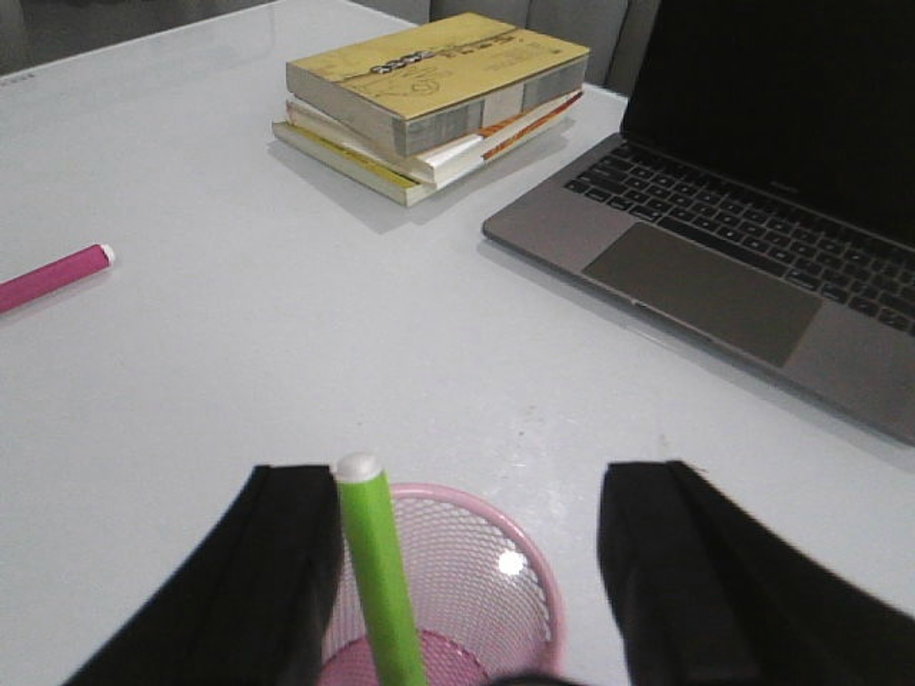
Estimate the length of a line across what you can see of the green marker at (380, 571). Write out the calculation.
True span ≈ 1.4 cm
Opposite edges: (357, 576), (402, 567)
Span in the image = √((402 - 357)² + (576 - 567)²) = 46 px
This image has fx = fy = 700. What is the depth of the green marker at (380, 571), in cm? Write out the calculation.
Distance from the camera = focal length × true span / span in the image = 700 × 1.4 / 46 = 21.3 cm
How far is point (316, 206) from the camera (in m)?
0.521
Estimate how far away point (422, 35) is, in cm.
61.9
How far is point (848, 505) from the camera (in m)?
0.353
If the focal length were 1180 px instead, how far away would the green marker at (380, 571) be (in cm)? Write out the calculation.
Distance from the camera = focal length × true span / span in the image = 1180 × 1.4 / 46 = 35.9 cm
